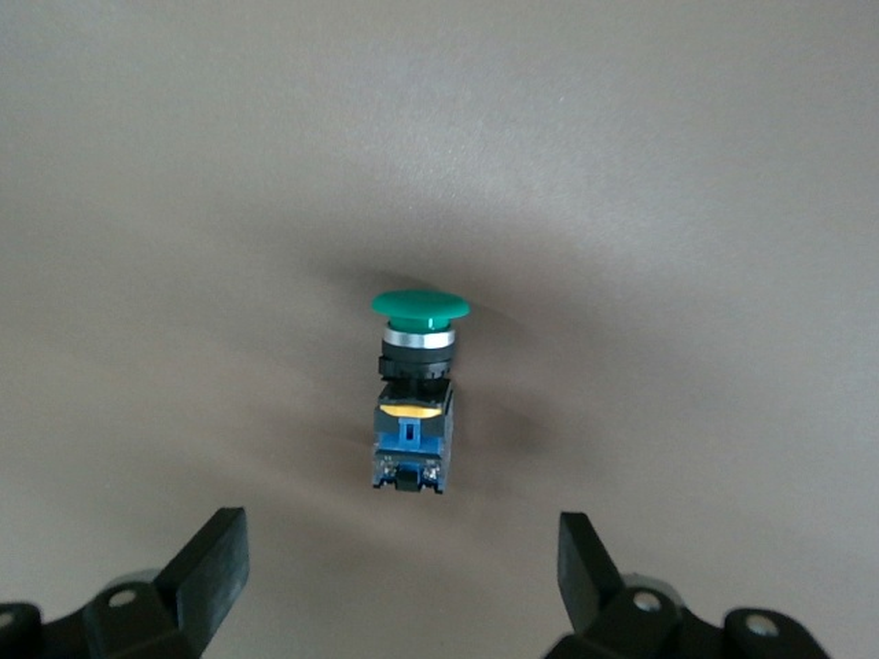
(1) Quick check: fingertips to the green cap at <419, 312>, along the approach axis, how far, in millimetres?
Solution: 43 millimetres
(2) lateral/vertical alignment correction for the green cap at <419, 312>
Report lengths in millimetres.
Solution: Right: 2 millimetres; up: 62 millimetres
